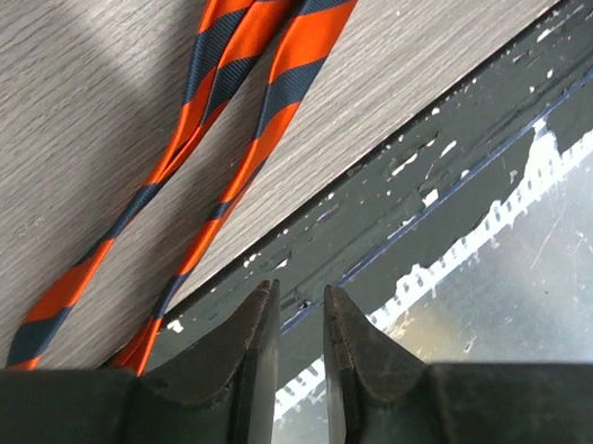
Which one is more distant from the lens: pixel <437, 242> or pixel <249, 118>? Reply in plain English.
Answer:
Of pixel <437, 242> and pixel <249, 118>, the camera is farther from pixel <437, 242>.
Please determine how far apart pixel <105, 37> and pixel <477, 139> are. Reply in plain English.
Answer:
Measured in 3D, the distance from pixel <105, 37> to pixel <477, 139> is 23.0 cm.
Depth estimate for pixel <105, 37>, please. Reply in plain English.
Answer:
Pixel <105, 37> appears at a camera distance of 19.6 cm.
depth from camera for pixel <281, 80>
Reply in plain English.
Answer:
The photo places pixel <281, 80> at a depth of 22.2 cm.
